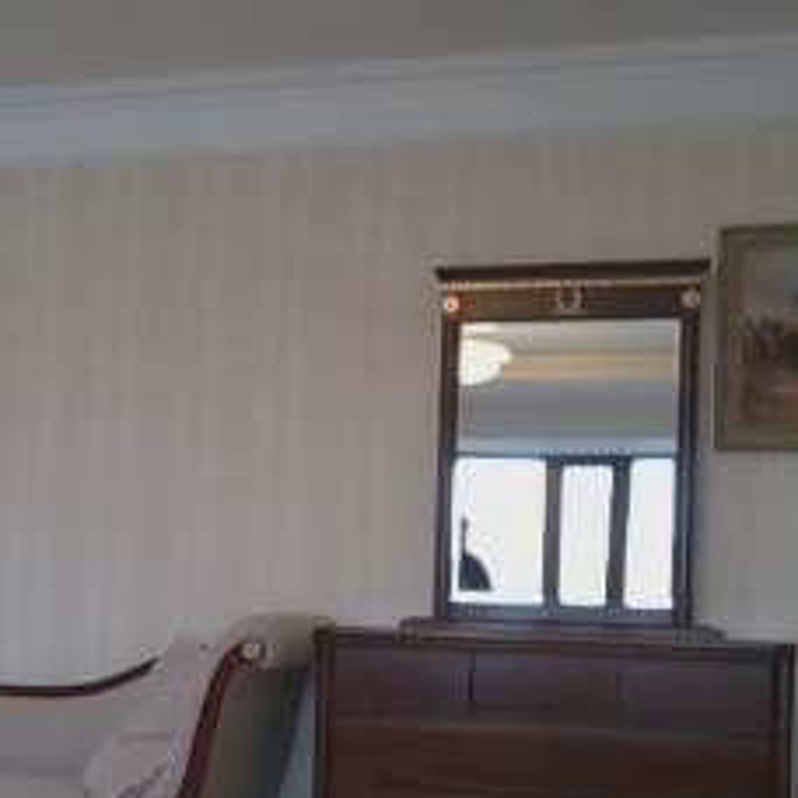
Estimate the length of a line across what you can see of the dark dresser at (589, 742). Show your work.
Actual size ≈ 112.0 cm
Edges: (318, 731), (790, 751)
Apparent size = √((790 − 318)² + (751 − 731)²) = 472 px
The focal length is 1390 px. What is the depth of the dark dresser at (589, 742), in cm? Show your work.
Depth = focal length × actual size ÷ apparent size = 1390 × 112.0 ÷ 472 = 329.8 cm
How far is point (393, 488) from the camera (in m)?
3.89
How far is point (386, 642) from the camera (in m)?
3.43
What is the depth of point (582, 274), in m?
3.71
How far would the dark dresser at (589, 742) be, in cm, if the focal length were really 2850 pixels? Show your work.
Depth = focal length × actual size ÷ apparent size = 2850 × 112.0 ÷ 472 = 676.3 cm
